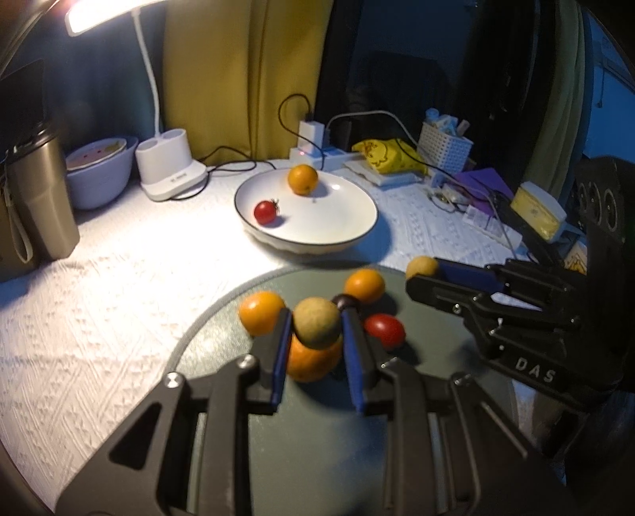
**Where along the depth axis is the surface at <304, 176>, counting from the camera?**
31.9cm.

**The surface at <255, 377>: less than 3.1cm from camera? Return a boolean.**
False

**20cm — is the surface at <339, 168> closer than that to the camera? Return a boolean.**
False

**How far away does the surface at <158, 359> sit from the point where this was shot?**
14.9cm.

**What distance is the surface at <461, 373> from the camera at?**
6.6cm.

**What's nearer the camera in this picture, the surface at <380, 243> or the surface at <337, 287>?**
The surface at <337, 287>.

